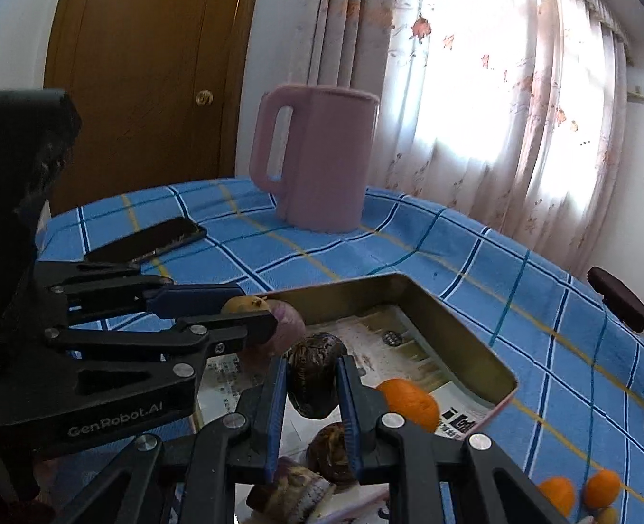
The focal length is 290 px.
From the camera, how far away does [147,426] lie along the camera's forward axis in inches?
2.68

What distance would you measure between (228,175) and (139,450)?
3.596ft

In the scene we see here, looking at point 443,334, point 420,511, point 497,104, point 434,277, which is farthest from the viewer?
point 497,104

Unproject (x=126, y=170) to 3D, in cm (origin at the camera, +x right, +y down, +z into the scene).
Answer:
(-66.9, -33.7, 81.1)

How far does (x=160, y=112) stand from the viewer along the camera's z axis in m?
0.790

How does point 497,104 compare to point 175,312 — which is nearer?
point 175,312

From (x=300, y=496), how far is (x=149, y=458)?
0.072 metres

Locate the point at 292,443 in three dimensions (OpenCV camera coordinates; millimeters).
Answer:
(-17, 106, 146)

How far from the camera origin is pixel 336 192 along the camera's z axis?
410mm

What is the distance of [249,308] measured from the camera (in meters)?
0.149

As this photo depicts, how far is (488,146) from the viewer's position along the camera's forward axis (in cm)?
110.3

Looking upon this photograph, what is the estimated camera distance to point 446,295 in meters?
0.325

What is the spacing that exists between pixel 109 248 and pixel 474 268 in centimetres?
48.0

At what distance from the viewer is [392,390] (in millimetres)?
149

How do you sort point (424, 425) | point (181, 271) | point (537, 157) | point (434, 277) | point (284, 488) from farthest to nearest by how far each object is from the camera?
point (537, 157) → point (434, 277) → point (181, 271) → point (424, 425) → point (284, 488)

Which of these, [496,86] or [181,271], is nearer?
[181,271]

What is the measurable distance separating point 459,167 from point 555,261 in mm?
1152

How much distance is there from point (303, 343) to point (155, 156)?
101.7 cm

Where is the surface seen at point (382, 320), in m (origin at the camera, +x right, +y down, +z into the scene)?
(0.056, 0.053, 0.260)

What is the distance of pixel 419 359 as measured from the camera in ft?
0.737

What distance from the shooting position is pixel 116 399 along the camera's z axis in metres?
0.059

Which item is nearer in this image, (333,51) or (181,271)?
(181,271)

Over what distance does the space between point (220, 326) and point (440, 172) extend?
1234mm
